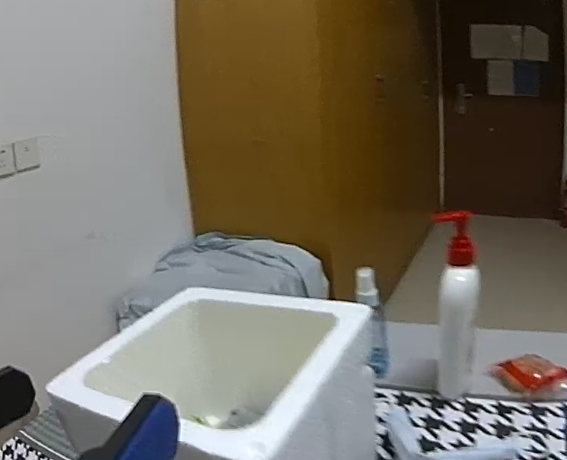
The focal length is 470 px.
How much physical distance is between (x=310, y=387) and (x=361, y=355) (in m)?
0.08

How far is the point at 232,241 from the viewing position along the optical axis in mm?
1765

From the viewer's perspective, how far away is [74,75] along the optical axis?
1.29 meters

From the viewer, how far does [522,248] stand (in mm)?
2929

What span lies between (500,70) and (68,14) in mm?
3318

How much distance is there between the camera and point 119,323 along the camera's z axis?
1454 mm

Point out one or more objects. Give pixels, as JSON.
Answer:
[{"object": "square white foam box", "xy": [226, 433]}]

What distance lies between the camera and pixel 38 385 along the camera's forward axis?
1.20 metres

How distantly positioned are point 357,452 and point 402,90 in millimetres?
2458

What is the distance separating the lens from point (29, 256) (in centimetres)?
119.1

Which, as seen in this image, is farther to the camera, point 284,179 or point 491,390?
point 284,179

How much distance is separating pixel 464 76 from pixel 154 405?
3.99 meters

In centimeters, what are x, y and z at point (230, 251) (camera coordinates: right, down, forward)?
(-19.8, 7.7, 171.9)

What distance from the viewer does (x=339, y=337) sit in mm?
301

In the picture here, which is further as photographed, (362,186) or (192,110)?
(362,186)

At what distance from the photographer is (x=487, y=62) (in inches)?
134.70

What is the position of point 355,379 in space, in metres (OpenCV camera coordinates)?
(0.049, 0.104, 0.310)

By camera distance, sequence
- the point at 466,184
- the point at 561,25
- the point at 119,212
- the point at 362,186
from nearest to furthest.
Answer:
1. the point at 119,212
2. the point at 362,186
3. the point at 561,25
4. the point at 466,184
